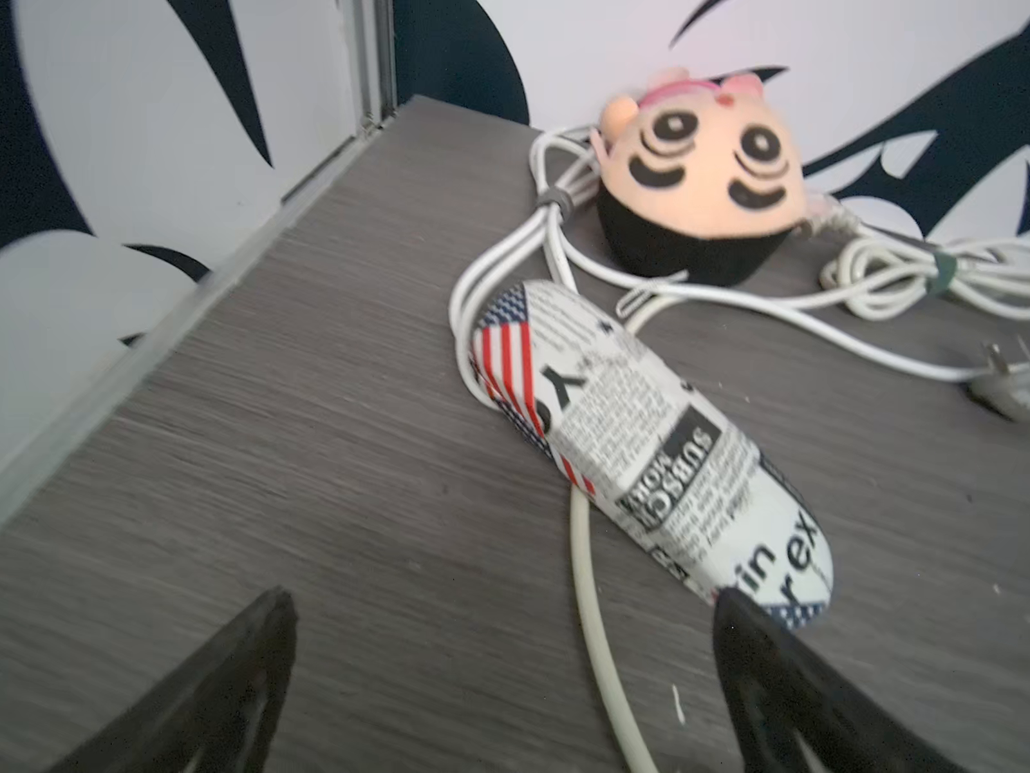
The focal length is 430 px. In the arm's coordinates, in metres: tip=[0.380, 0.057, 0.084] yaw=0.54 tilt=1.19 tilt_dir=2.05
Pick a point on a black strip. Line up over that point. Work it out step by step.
Black strip: pixel (25, 202)
Going straight down, the gripper lands at: (465, 670)
Error right in the picture ~ -0.203 m
Error up in the picture ~ 0.151 m
Picture right, in the arm's axes = (cos(yaw), sin(yaw)) = (cos(0.54), sin(0.54)) = (0.858, 0.514)
Picture up, in the arm's axes = (-sin(yaw), cos(yaw)) = (-0.514, 0.858)
Move = error right * picture right + error up * picture up = -0.203 * (0.858, 0.514) + 0.151 * (-0.514, 0.858) = (-0.252, 0.025) m
Goal = tip + move = (0.380, 0.057) + (-0.252, 0.025) = (0.128, 0.082) m
Distance to move = sqrt((-0.252)**2 + 0.025**2) = 0.253 m
Lined up to begin with (within 0.02 m)? 0.253 >= 0.02, so no
